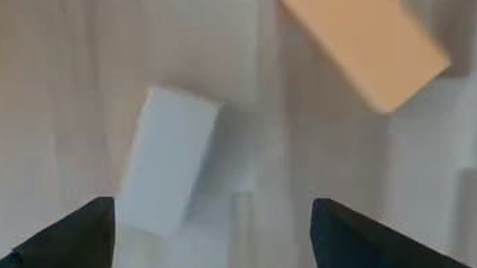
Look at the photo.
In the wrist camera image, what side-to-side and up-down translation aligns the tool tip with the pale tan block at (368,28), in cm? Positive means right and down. [5.8, -4.0]
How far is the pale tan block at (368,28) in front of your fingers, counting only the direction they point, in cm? 7.0
